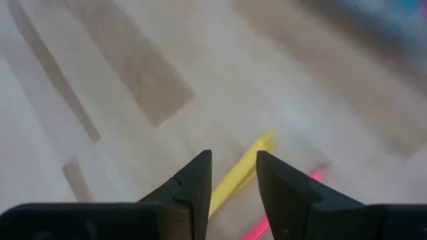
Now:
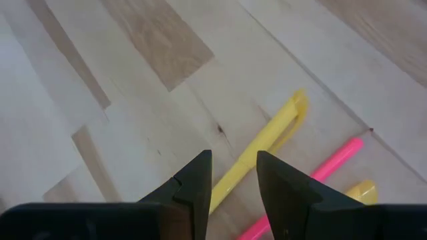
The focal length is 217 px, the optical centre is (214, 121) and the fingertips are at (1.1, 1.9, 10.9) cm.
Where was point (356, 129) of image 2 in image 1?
[319, 161]
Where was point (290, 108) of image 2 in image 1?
[259, 145]
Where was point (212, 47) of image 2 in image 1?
[195, 88]
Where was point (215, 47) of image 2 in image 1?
[197, 88]
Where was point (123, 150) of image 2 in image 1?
[110, 182]
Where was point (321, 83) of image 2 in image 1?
[289, 123]
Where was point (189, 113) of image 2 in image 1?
[172, 149]
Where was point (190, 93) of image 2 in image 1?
[173, 130]
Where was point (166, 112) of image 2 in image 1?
[151, 147]
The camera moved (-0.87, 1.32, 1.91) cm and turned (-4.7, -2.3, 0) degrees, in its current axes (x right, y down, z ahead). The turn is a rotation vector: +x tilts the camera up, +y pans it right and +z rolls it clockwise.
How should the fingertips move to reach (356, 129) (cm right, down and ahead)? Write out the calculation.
Same point in image 1: (319, 161)
Lens distortion: small
With the camera's turn undone = (319, 161) rotated by (4.7, 2.3, 0) degrees = (329, 143)
Shift in x = 329 - 356 = -27 px
Pixels from centre = 329 - 214 = 115 px
Depth = (focal length * move right - pixels from centre * move ahead) / shift = (217 * (-0.87) - 115 * 1.91) / (-27) = (-188.79 - 219.65) / (-27) = -408.44 / (-27) = 15.1 cm
Right of the camera = (x - centre x) * depth / focal length = (356 - 214) * 15.1 / 217 = 9.9 cm
Down from the camera = (y - centre y) * depth / focal length = (129 - 121) * 15.1 / 217 = 0.6 cm
Offset = (right, down, depth) - fingertips = (9.9, 0.6, 15.1) - (1.1, 1.9, 10.9) = (8.8, -1.3, 4.2) cm
Would the fingertips close on that exact spot? no
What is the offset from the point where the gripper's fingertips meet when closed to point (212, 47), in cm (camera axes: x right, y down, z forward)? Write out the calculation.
Same point in image 1: (195, 88)
Lens distortion: small
With the camera's turn undone = (195, 88) rotated by (4.7, 2.3, 0) degrees = (204, 70)
Shift in y = 70 - 47 = 23 px
Pixels from centre = 70 - 121 = -51 px
Depth = (focal length * move down - pixels from centre * move ahead) / shift = (217 * 1.32 - (-51) * 1.91) / 23 = (286.44 - (-97.41)) / 23 = 383.85 / 23 = 16.7 cm
Right of the camera = (x - centre x) * depth / focal length = (212 - 214) * 16.7 / 217 = -0.2 cm
Down from the camera = (y - centre y) * depth / focal length = (47 - 121) * 16.7 / 217 = -5.7 cm
Offset = (right, down, depth) - fingertips = (-0.2, -5.7, 16.7) - (1.1, 1.9, 10.9) = (-1.3, -7.6, 5.8) cm
Would the fingertips close on that exact spot? no
